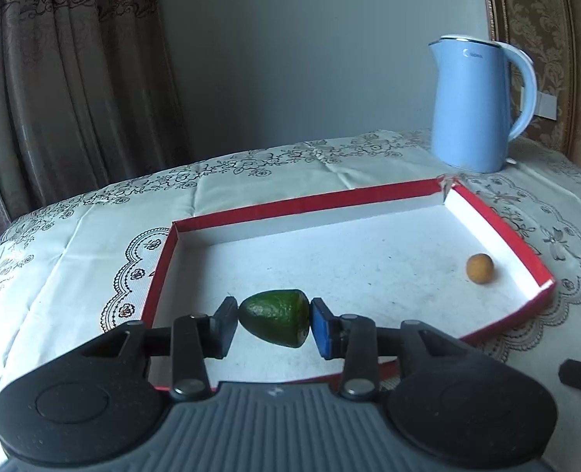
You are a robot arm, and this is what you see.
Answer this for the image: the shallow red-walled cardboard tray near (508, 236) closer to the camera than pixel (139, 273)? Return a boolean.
true
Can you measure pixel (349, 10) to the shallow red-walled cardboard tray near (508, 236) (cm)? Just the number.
99.7
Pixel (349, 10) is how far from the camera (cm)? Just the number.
79.7
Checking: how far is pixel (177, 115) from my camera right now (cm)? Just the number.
109.7
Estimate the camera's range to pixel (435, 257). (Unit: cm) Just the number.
24.7
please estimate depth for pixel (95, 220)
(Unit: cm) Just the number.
37.0
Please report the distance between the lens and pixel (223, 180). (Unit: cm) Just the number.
43.1
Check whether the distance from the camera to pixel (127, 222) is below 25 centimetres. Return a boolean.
false
